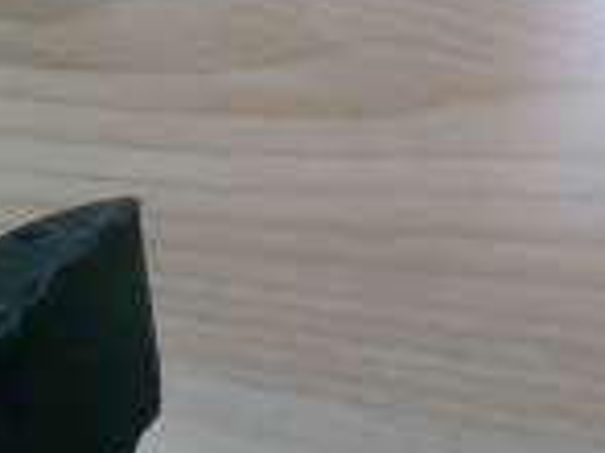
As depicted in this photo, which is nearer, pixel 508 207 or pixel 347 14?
pixel 508 207

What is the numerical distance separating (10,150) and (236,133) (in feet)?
0.134

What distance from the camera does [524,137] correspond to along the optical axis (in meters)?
0.173

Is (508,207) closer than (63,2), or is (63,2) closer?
(508,207)

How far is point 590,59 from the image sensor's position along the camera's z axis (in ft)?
0.617

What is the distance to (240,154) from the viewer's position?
17.7cm

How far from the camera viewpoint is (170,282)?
0.158 m

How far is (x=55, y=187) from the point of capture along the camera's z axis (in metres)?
0.175

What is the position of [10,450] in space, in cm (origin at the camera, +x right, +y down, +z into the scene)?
(-2.0, 1.6, 7.2)

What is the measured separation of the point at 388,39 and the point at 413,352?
3.22 inches

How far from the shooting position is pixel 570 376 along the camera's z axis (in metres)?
0.137

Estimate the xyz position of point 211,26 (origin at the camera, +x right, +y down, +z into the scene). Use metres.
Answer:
(-0.019, -0.044, 0.204)

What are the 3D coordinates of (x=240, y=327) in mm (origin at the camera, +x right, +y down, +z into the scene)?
(-9, 16, 151)

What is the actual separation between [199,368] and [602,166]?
82 mm

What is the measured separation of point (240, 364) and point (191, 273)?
0.068ft

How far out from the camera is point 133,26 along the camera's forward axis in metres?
0.206

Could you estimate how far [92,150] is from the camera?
18.0 cm

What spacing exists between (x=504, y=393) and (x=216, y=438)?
43mm

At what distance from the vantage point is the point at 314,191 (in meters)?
0.169
